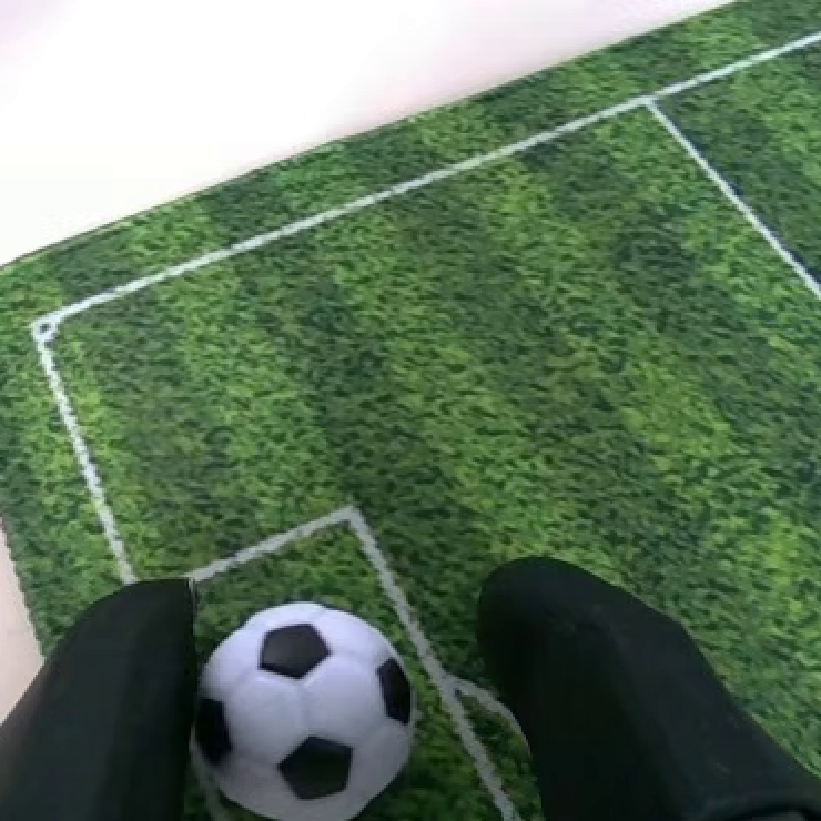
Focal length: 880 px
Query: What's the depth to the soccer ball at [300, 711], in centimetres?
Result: It's about 8.4 cm away.
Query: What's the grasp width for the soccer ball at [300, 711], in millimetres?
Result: Probably around 22 mm.
